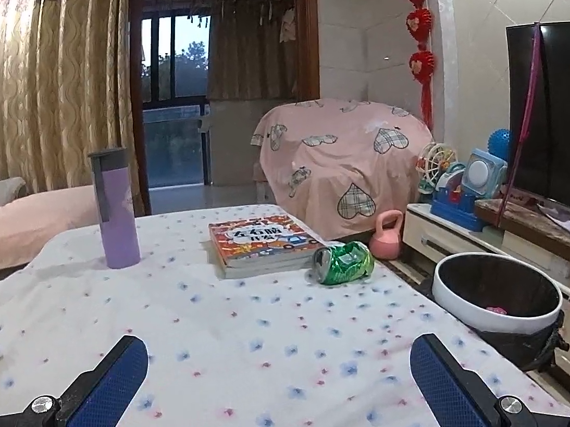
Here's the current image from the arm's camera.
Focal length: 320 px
1. I'm curious how wide the crushed green can located at x=342, y=263 is.
91 mm, roughly.
2. Depth reading at the flower-printed worktop located at x=239, y=346?
Somewhere near 322 mm.
3. Tell me which of the book located at x=263, y=242 and the crushed green can located at x=342, y=263 is more distant from the lens.
The book is further.
